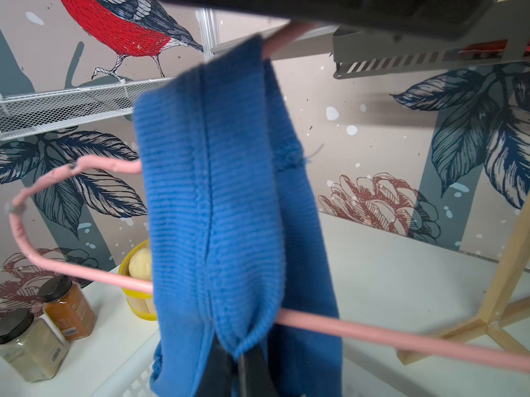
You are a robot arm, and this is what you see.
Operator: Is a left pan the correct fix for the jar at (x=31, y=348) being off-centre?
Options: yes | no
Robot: yes
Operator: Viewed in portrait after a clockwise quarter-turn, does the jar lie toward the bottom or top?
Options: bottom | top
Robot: top
